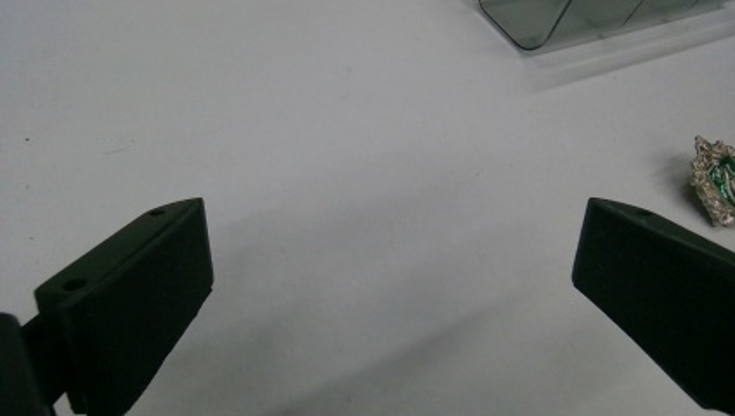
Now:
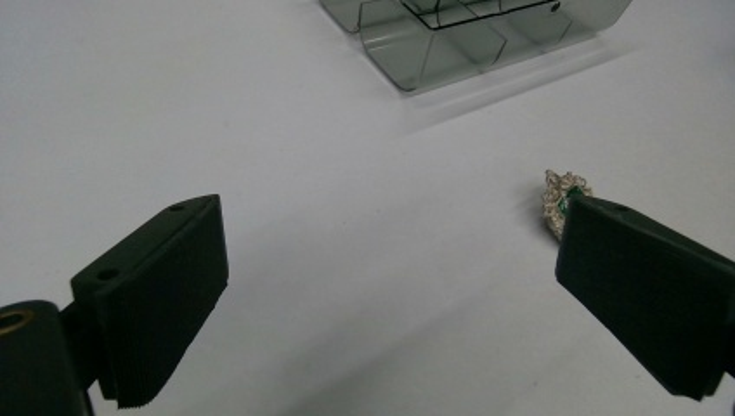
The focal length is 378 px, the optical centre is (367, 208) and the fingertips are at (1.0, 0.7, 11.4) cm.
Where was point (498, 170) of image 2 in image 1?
[630, 137]
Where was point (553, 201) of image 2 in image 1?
[704, 169]
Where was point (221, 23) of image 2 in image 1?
out of view
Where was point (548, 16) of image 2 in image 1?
out of view
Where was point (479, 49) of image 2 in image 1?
[604, 13]
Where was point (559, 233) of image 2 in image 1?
[709, 204]
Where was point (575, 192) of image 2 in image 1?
[726, 162]
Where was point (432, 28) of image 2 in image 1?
out of view
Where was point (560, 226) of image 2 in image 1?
[713, 196]
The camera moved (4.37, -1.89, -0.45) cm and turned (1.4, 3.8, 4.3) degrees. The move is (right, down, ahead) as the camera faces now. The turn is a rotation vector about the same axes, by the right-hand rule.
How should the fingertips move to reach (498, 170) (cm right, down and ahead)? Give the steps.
Match in image 1: (630, 137)
Lens distortion: small
With the camera's turn undone = (630, 137) rotated by (-1.4, -3.8, -4.3) degrees = (588, 132)
Disparity in x = 588 - 498 = 90 px
Pixels from centre = 588 - 367 = 221 px
Depth = (focal length × move right - pixels from centre × move ahead) / disparity = (378 × 4.37 - 221 × (-0.45)) / 90 = (1651.86 - (-99.45)) / 90 = 1751.31 / 90 = 19.5 cm
Right of the camera = (x - centre x) × depth / focal length = (498 - 367) × 19.5 / 378 = 6.8 cm
Down from the camera = (y - centre y) × depth / focal length = (170 - 208) × 19.5 / 378 = -2.0 cm
From the fingertips = (right, down, depth) - fingertips = (6.8, -2.0, 19.5) - (1.0, 0.7, 11.4) = (5.8, -2.7, 8.1) cm
Is that point where the fingertips would close? no
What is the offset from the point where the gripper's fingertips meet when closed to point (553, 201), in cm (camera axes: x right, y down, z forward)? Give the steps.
Match in image 1: (704, 169)
Lens distortion: small
With the camera's turn undone = (704, 169) rotated by (-1.4, -3.8, -4.3) degrees = (657, 157)
Disparity in x = 657 - 553 = 104 px
Pixels from centre = 657 - 367 = 290 px
Depth = (focal length × move right - pixels from centre × move ahead) / disparity = (378 × 4.37 - 290 × (-0.45)) / 104 = (1651.86 - (-130.5)) / 104 = 1782.36 / 104 = 17.1 cm
Right of the camera = (x - centre x) × depth / focal length = (553 - 367) × 17.1 / 378 = 8.4 cm
Down from the camera = (y - centre y) × depth / focal length = (201 - 208) × 17.1 / 378 = -0.3 cm
From the fingertips = (right, down, depth) - fingertips = (8.4, -0.3, 17.1) - (1.0, 0.7, 11.4) = (7.4, -1.0, 5.7) cm
Is that point where the fingertips would close? no
